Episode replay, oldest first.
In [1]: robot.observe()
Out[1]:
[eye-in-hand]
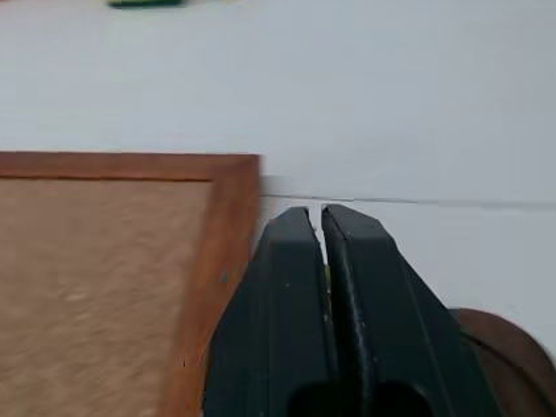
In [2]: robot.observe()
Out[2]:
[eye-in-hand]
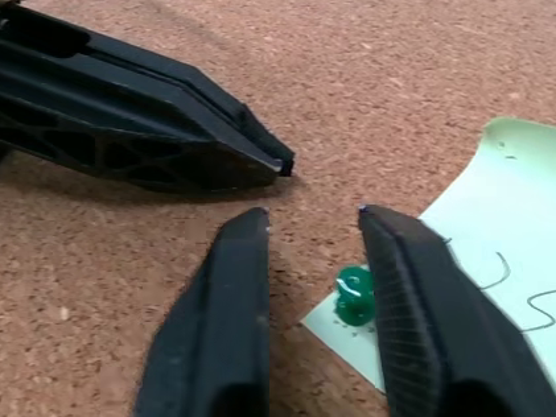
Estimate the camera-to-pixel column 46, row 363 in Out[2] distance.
The distance between the lens and pixel column 46, row 363 in Out[2] is 0.097 meters.
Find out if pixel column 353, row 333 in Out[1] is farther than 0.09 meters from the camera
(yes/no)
No
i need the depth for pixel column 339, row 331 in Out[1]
The depth of pixel column 339, row 331 in Out[1] is 0.072 meters.
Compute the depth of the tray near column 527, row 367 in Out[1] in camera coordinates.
From where the picture was taken, the tray near column 527, row 367 in Out[1] is about 0.145 meters away.
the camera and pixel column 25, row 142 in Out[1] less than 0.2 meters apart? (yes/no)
No
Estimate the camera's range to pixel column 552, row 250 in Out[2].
Looking through the camera, pixel column 552, row 250 in Out[2] is about 0.114 meters away.
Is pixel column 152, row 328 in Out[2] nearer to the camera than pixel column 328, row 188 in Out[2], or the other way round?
Comparing how far pixel column 328, row 188 in Out[2] and pixel column 152, row 328 in Out[2] are from the camera, the nearer is pixel column 152, row 328 in Out[2].
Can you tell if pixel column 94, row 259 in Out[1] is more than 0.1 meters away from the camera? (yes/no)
Yes
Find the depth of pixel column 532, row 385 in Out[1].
The estimated depth of pixel column 532, row 385 in Out[1] from the camera is 0.142 meters.
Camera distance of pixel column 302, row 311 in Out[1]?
The distance from the camera to pixel column 302, row 311 in Out[1] is 0.066 meters.
